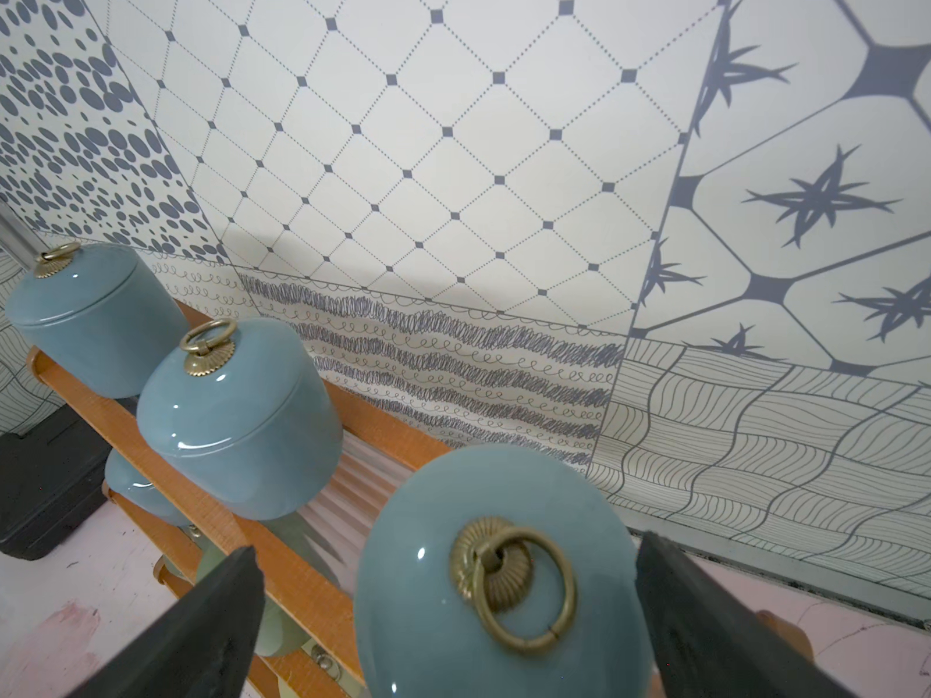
**Question:** Range to the pale blue tea canister located at (237, 413), in centimetres? Format: JSON
**Answer:** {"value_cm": 16.4}

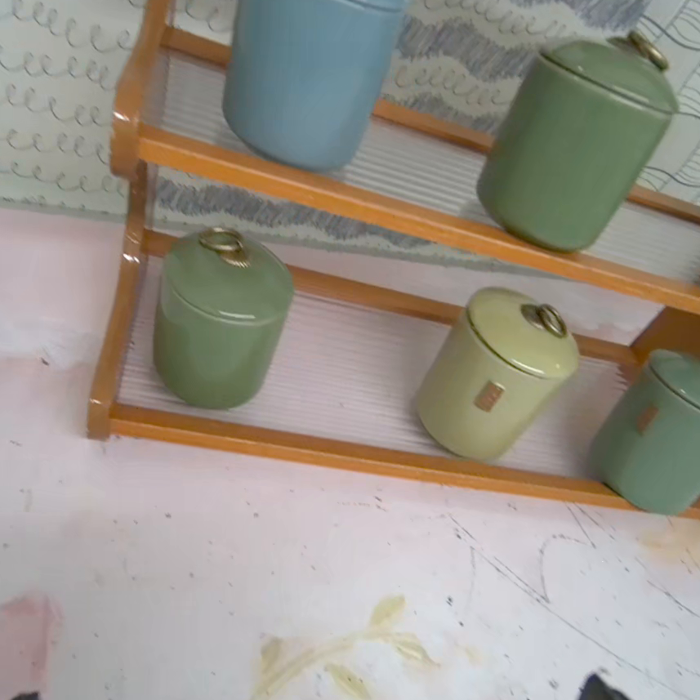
**Question:** Range to the green canister located at (225, 292), in centimetres? Format: JSON
**Answer:** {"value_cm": 29.5}

